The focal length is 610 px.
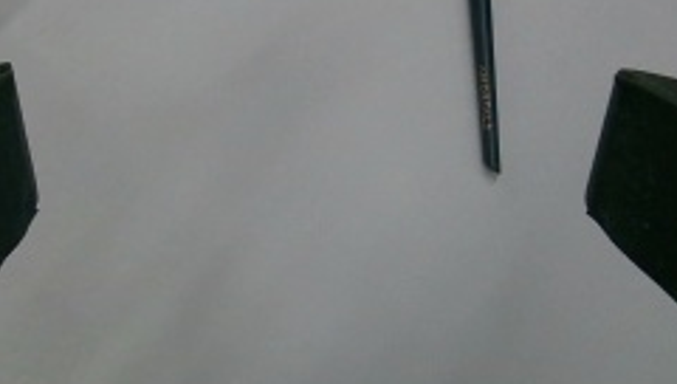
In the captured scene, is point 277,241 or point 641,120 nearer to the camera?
point 641,120

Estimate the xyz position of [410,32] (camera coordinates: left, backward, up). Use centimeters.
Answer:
(-2.6, -22.3, 5.8)

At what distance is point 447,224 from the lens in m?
0.208

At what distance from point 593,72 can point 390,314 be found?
118 millimetres

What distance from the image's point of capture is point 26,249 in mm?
181

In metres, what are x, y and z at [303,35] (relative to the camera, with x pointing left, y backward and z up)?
(0.013, -0.216, 0.056)

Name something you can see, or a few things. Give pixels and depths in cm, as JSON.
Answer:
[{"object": "pen", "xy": [480, 1], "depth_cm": 22.7}]

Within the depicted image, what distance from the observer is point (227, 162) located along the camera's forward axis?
20.0 cm

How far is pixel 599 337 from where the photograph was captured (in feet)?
0.684

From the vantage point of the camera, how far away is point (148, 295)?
0.608 ft

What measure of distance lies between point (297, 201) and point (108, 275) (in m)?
0.064

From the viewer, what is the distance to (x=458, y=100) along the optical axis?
0.220 m

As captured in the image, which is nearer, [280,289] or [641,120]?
[641,120]

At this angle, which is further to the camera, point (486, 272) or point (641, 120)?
point (486, 272)

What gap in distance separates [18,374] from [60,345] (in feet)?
0.045

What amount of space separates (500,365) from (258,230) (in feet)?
0.284

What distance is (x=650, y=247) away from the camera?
88mm

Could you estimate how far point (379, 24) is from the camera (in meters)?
0.222
